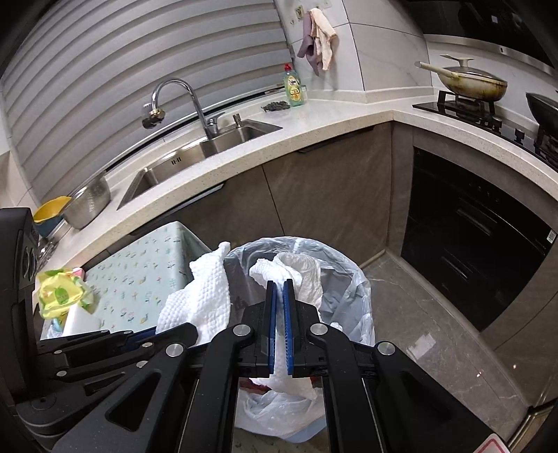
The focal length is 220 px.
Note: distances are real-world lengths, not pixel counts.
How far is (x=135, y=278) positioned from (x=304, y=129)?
55.2cm

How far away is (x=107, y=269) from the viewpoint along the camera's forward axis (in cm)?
41.9

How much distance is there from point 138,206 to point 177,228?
0.141 m

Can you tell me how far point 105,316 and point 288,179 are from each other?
0.571 metres

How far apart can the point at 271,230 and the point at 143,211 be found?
38.2 centimetres

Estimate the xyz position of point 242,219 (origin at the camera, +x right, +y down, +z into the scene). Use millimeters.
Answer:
(-107, -42, 609)

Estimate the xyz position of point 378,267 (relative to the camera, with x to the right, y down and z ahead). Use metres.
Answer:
(0.526, 0.175, 1.064)

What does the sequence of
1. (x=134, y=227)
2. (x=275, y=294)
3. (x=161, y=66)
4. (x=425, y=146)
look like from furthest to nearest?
1. (x=161, y=66)
2. (x=425, y=146)
3. (x=134, y=227)
4. (x=275, y=294)

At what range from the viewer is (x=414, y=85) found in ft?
2.330

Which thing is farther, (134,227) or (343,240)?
(343,240)

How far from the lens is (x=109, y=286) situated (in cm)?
36.5

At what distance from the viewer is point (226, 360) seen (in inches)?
2.42

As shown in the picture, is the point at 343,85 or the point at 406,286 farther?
the point at 406,286

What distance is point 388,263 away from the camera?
1060 millimetres

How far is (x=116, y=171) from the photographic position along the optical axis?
2.641ft

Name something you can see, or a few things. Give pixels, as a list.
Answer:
- thin clear bag (352, 296)
- yellow-green pack (59, 293)

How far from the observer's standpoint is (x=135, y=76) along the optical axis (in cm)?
62.6

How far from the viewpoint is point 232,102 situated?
924 mm
